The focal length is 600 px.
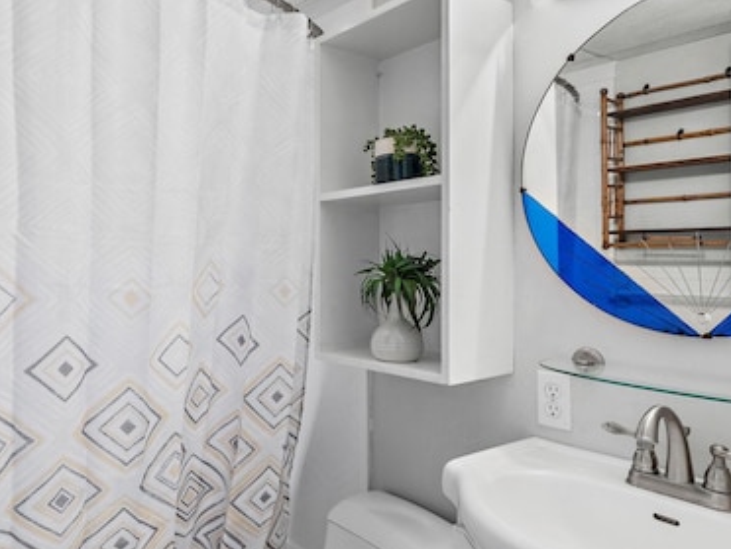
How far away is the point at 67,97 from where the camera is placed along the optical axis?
4.11ft

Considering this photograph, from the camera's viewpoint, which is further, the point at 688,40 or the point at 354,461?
the point at 354,461

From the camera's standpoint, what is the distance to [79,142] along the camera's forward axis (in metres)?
1.27

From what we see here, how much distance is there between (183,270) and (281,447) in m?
0.65

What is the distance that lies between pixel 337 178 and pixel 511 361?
66 cm

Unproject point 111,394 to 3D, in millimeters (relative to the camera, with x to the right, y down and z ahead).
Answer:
(-611, 287, 1371)

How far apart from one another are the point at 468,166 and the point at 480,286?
0.27m

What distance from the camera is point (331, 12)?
194 cm

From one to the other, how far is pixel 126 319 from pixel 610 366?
41.9 inches

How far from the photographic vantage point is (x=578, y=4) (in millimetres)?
1347

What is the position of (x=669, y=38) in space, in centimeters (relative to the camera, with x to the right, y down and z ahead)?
(56, -45, 122)

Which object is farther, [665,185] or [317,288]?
[317,288]

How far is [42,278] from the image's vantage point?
1233 millimetres

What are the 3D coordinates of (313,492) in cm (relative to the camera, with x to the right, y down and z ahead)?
(-18, 72, 201)

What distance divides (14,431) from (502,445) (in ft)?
3.57

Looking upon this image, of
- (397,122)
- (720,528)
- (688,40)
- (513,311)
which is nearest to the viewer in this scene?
(720,528)

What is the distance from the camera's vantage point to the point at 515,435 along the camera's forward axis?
1459 millimetres

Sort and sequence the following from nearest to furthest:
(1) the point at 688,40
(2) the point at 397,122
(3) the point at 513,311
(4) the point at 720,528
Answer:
(4) the point at 720,528 → (1) the point at 688,40 → (3) the point at 513,311 → (2) the point at 397,122

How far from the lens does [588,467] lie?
1.23 metres

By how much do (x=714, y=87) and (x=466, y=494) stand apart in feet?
2.77

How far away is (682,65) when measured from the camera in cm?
121

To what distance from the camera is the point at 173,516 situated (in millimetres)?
1500

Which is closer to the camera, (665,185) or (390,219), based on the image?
(665,185)
